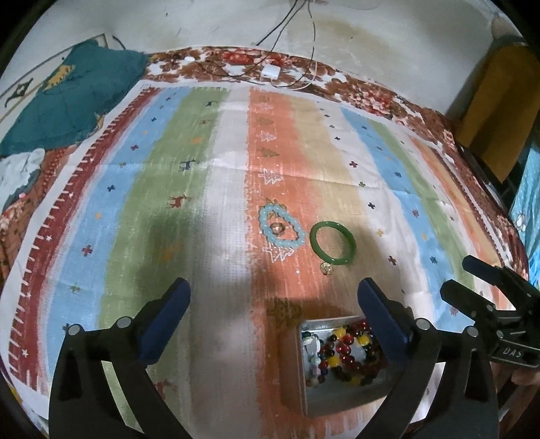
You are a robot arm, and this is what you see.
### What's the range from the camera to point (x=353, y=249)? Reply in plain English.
In this image, the depth of point (x=353, y=249) is roughly 29.3 centimetres.

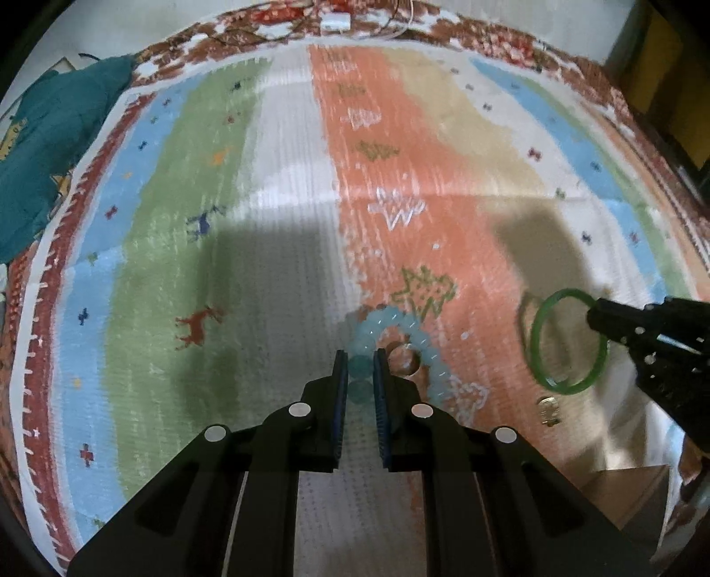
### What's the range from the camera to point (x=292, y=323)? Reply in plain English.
In this image, the depth of point (x=292, y=323) is roughly 14.9 centimetres.

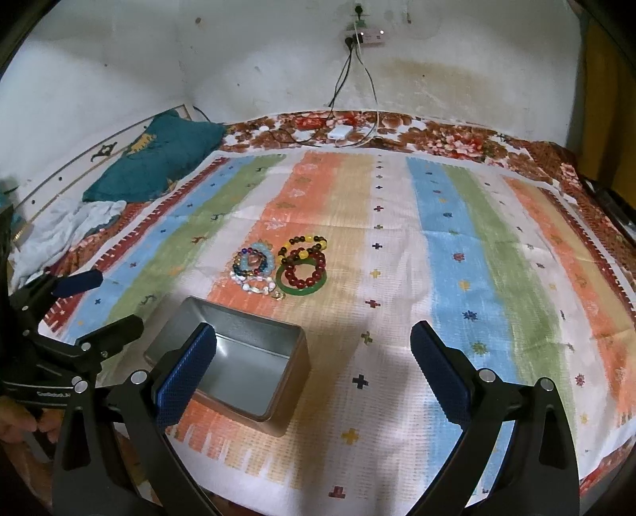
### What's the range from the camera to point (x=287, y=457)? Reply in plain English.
In this image, the depth of point (x=287, y=457) is roughly 16.5 centimetres.

